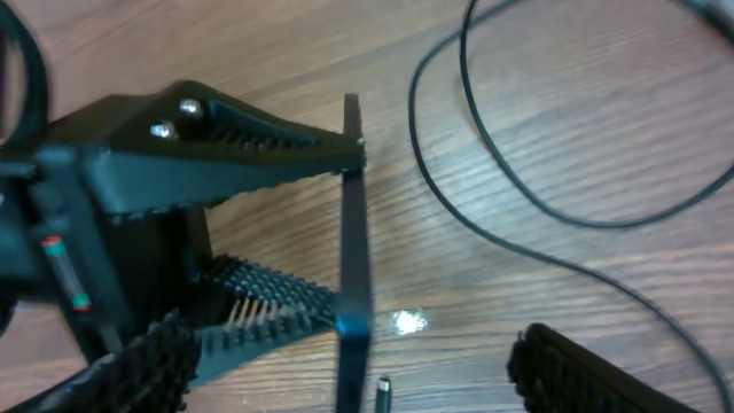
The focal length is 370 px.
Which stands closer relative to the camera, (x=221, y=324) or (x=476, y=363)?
(x=221, y=324)

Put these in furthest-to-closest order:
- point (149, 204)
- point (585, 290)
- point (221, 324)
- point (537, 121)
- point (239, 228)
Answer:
point (239, 228) > point (537, 121) > point (585, 290) > point (221, 324) > point (149, 204)

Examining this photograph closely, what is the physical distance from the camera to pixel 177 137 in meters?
0.113

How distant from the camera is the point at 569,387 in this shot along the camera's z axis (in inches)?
3.03

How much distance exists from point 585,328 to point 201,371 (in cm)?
24.9

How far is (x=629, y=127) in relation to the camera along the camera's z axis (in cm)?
27.2

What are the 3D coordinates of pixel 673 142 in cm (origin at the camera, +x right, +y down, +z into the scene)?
(22.1, -4.4, 26.3)

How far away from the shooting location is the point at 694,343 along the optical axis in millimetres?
243

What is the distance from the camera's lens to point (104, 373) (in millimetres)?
65

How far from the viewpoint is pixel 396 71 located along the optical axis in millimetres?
324

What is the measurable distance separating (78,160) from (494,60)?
29.6 cm

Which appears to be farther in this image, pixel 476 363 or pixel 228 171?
pixel 476 363

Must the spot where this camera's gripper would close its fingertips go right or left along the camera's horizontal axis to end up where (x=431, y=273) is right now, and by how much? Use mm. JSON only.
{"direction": "right", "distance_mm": 54}

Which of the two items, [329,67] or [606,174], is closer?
[606,174]

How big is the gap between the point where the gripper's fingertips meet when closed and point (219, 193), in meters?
0.059

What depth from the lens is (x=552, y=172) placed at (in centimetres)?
28.1

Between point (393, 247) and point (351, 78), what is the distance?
155 mm

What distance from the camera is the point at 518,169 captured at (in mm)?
287

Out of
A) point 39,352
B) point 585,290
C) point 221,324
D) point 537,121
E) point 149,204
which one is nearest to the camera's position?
point 149,204

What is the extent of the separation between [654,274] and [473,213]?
12.8 centimetres

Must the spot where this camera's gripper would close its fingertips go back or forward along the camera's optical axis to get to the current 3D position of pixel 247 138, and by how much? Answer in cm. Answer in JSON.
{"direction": "forward", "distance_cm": 4.4}

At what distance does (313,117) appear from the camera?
0.338 meters

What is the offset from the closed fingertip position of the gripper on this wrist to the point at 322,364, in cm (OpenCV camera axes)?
(-3.3, 9.6, 21.0)

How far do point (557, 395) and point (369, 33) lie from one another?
323 mm

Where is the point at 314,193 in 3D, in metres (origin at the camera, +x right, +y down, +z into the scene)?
(-0.043, -0.010, 0.327)

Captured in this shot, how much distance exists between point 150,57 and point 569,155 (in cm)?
42.0

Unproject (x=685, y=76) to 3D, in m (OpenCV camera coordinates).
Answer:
(0.232, -0.093, 0.267)
